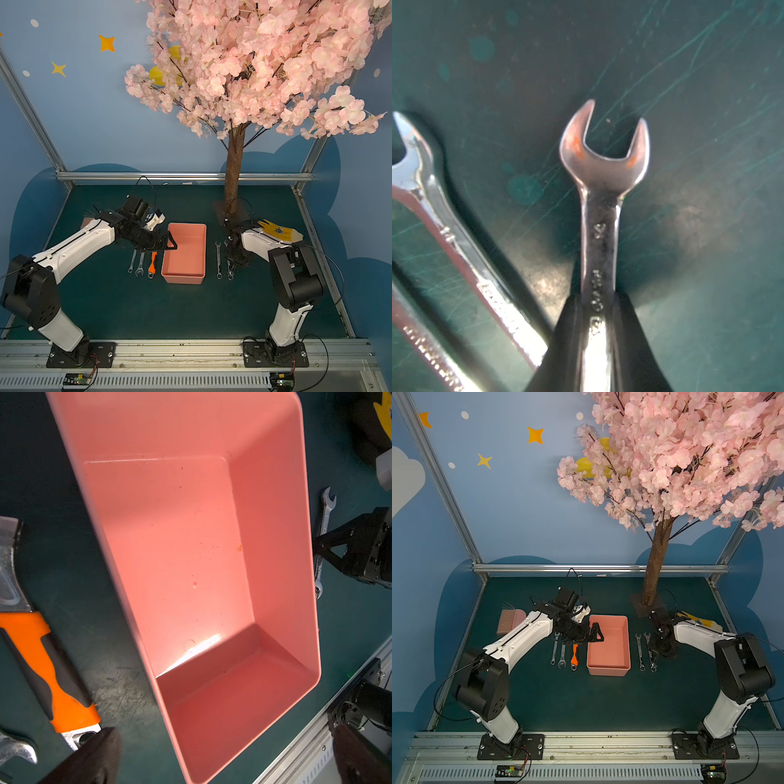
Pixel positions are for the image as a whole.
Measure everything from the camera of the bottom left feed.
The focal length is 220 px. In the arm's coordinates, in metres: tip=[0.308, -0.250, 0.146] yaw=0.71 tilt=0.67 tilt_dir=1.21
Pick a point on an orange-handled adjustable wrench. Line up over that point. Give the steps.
Orange-handled adjustable wrench: at (43, 663)
Where the gripper would land: (147, 634)
Offset right in the image ~ -0.073 m
Offset up in the image ~ -0.002 m
Image right, in the arm's axes = (cos(yaw), sin(yaw)) = (cos(0.71), sin(0.71)) = (0.758, 0.652)
Image up, in the arm's axes = (-sin(yaw), cos(yaw)) = (-0.652, 0.758)
Move = offset right * image right + offset up * image up = -0.073 * (0.758, 0.652) + (-0.002) * (-0.652, 0.758) = (-0.054, -0.049) m
Target = tip + move = (0.308, -0.250) + (-0.054, -0.049) = (0.254, -0.299) m
Distance to move = sqrt((-0.054)**2 + (-0.049)**2) = 0.073 m
Already lined up (within 0.02 m)? 0.073 >= 0.02, so no
